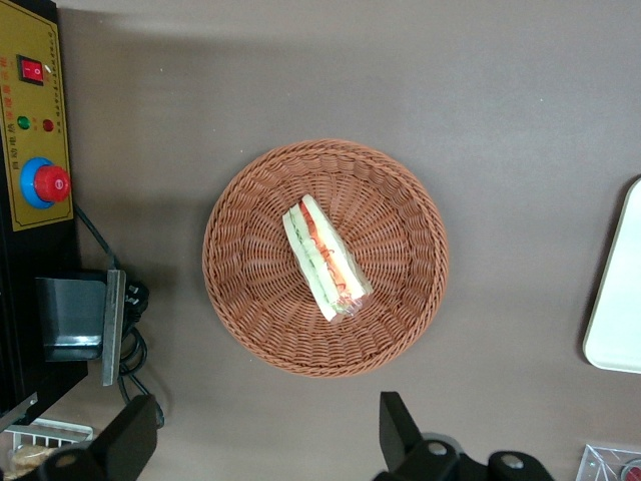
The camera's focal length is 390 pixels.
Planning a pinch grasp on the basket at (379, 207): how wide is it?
About 29.0 cm.
